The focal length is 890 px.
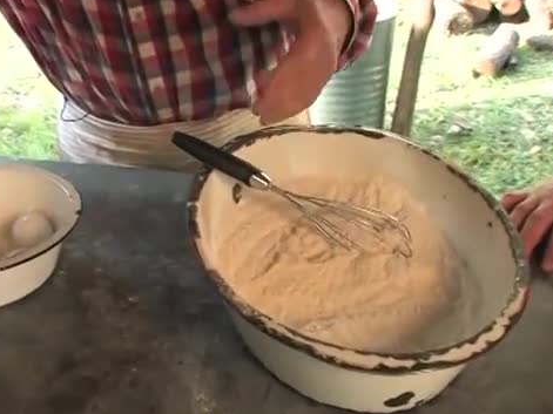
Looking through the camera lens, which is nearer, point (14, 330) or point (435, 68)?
point (14, 330)

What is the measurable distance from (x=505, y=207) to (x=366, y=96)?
1.07 m

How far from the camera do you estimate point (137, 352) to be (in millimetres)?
673

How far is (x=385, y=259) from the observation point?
0.71 m

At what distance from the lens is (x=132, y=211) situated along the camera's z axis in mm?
821

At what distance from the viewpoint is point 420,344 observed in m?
0.65

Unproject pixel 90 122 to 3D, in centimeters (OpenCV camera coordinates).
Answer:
(-21, -9, 98)

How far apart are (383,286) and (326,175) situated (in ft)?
0.43

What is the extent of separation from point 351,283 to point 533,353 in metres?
0.15

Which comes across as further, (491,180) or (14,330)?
(491,180)

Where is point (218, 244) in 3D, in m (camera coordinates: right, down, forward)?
(-0.05, 0.03, 0.69)

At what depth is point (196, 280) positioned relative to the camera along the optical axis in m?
0.74

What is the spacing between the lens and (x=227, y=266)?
0.68 meters

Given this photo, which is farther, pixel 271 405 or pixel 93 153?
pixel 93 153

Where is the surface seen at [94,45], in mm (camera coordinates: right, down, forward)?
(-181, -161, 877)

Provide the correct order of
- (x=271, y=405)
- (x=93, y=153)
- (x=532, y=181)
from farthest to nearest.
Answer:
(x=532, y=181) > (x=93, y=153) > (x=271, y=405)

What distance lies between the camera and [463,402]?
0.64m

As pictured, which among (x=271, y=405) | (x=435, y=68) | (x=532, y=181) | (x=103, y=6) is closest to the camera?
(x=271, y=405)

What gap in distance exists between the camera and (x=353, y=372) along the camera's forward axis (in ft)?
1.87

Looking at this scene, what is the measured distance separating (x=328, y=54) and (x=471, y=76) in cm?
181

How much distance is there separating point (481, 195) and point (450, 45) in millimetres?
1909

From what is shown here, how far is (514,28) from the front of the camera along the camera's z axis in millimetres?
2545

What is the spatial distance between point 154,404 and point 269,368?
9 centimetres
